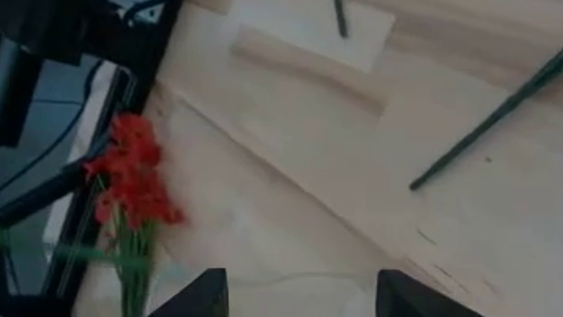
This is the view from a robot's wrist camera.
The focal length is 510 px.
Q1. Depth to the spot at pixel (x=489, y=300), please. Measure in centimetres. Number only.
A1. 26.4

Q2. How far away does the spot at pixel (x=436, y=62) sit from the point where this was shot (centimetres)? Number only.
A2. 32.1

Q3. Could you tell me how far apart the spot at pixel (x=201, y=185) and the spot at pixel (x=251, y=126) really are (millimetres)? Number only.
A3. 82

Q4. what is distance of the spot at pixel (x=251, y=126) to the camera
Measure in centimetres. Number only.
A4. 44.5

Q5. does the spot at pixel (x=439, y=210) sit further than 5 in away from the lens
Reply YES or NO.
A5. YES

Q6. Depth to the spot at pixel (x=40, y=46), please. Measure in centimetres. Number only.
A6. 50.1

